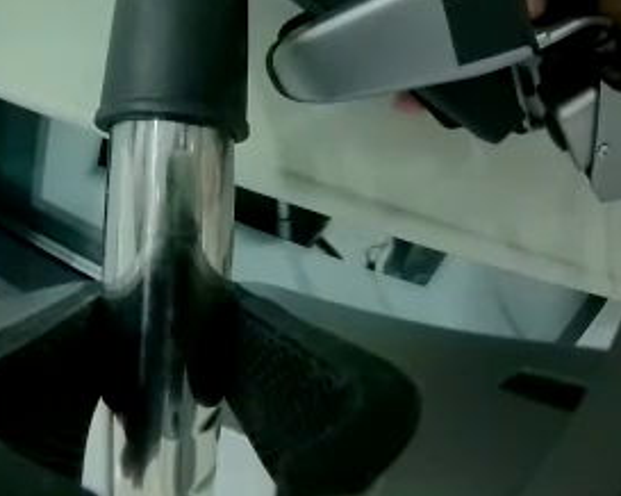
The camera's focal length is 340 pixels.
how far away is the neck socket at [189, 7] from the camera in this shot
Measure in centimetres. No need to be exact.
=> approx. 7 centimetres
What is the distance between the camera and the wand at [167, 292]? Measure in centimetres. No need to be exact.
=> approx. 8 centimetres
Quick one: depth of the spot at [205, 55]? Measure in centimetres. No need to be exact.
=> approx. 7 centimetres
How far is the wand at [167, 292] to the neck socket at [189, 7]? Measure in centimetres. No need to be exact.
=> approx. 7 centimetres
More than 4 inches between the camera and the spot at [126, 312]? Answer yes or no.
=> no
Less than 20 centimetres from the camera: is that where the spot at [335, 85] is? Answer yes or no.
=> yes
